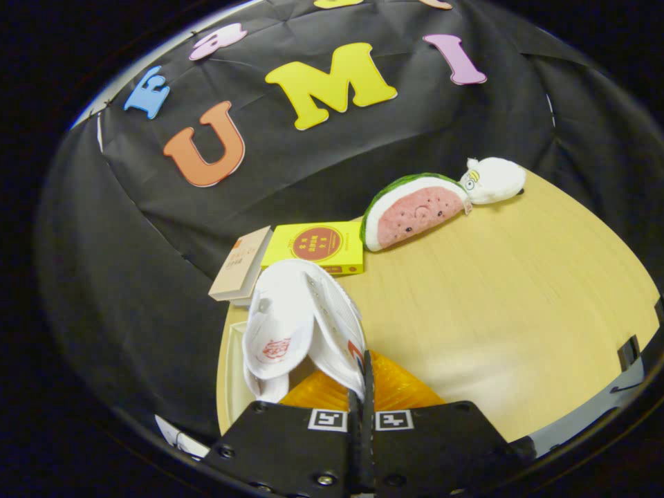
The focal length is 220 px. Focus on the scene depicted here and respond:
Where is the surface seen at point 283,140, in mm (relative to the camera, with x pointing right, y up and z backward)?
(-174, 399, -633)

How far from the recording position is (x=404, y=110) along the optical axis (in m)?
0.55

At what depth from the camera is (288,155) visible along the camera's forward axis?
668mm

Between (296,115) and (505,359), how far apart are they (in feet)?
2.85

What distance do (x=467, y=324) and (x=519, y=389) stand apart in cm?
17.9

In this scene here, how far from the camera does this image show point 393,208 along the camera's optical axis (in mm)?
487

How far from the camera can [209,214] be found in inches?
31.02

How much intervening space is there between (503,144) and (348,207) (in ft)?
2.32

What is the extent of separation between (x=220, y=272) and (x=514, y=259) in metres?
0.81

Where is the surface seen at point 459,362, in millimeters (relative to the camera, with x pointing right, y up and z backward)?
(200, -217, -275)

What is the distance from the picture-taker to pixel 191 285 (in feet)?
2.87

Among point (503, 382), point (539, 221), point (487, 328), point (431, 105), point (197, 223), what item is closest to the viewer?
point (503, 382)

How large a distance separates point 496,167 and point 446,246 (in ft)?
0.95

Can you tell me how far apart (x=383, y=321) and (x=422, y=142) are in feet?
2.13

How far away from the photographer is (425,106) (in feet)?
1.76

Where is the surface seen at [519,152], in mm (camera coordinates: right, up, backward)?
(761, 488, -596)

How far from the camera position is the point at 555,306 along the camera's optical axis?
0.23 metres

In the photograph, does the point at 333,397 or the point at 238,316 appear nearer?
the point at 333,397

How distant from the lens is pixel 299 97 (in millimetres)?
533

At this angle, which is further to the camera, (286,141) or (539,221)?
(286,141)

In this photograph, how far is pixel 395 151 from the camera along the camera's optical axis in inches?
25.80

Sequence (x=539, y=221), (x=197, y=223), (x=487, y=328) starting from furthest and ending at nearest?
1. (x=197, y=223)
2. (x=539, y=221)
3. (x=487, y=328)

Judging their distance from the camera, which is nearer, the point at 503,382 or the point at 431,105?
the point at 503,382
